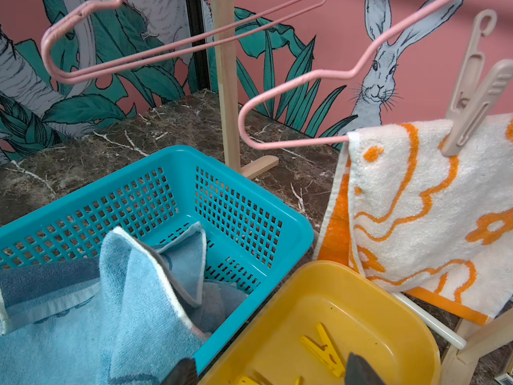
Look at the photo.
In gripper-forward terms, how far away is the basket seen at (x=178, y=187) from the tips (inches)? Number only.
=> 12.7
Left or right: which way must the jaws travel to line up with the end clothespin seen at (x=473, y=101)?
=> right
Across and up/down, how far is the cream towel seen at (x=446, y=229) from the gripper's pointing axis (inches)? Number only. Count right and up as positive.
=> 6.4, -0.8
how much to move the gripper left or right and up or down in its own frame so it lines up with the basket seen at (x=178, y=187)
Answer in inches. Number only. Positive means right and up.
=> -5.7, -1.8
